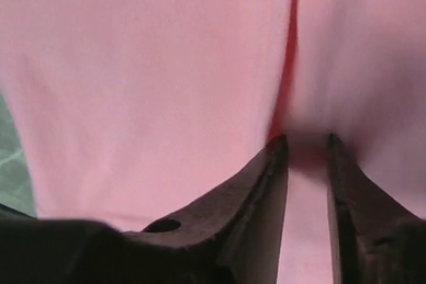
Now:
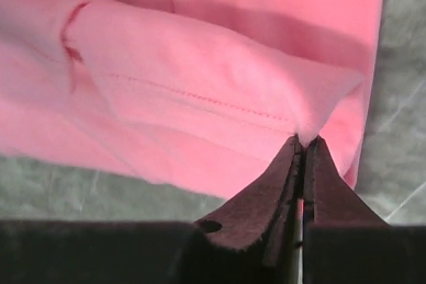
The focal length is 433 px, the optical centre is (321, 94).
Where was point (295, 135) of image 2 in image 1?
moved
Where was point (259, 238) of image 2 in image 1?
on the gripper
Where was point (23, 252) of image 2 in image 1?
on the gripper
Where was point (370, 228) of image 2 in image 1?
on the gripper
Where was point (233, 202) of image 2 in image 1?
on the gripper
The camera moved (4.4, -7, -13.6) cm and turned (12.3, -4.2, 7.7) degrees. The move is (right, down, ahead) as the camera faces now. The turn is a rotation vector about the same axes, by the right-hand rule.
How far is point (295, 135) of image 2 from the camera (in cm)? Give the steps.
Same point in image 1: it moved, so can't triangulate
Estimated depth ≈ 14.9 cm
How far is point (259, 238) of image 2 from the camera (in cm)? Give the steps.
Same point in image 1: it moves with the camera, so can't triangulate
Estimated depth ≈ 6.6 cm
